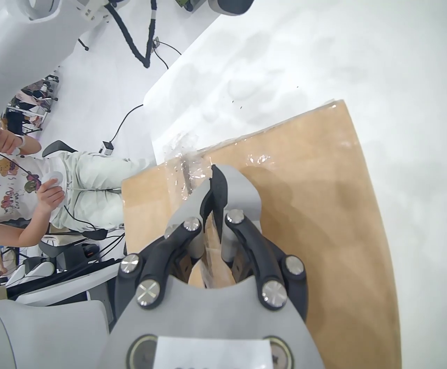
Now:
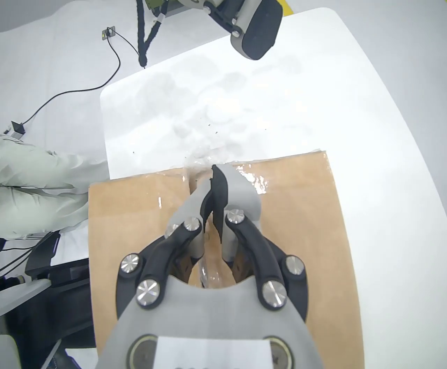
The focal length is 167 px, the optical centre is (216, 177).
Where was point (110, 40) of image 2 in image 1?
[156, 51]
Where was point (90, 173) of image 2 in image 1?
hidden
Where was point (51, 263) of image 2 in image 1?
hidden
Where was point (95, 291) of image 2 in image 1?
hidden
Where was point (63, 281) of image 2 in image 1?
hidden
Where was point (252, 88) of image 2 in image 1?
[277, 45]
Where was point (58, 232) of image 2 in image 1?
hidden
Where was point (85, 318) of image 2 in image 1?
hidden
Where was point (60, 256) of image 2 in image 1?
hidden
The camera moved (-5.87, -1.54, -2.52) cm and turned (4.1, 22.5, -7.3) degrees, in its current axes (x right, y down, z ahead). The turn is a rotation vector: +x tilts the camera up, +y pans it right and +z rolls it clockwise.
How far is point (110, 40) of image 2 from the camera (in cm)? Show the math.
In image 1: (156, 51)
Lens distortion: too large to triangulate
Depth by eye ≈ 120.0 cm
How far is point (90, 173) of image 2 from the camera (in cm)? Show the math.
In image 1: hidden, so can't triangulate
Depth by eye ≈ 63.7 cm
